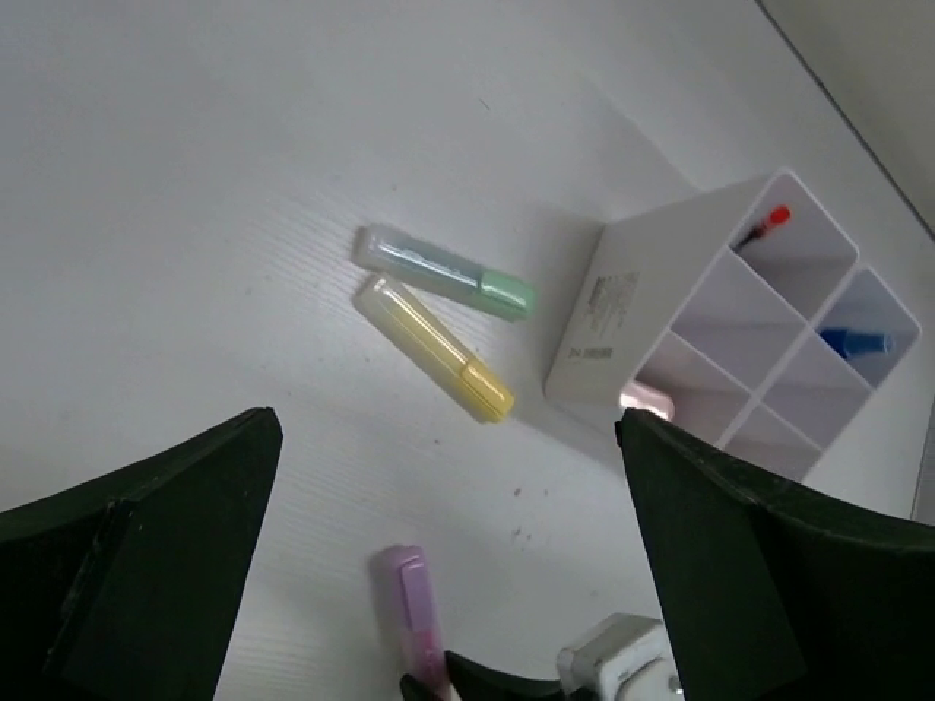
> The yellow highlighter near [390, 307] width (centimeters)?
3 cm
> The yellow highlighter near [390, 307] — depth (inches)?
13 in
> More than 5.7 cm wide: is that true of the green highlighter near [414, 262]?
no
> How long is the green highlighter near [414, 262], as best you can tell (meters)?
0.12 m
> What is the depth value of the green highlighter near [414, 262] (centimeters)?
32 cm
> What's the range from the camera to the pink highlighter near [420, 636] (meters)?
0.33 m
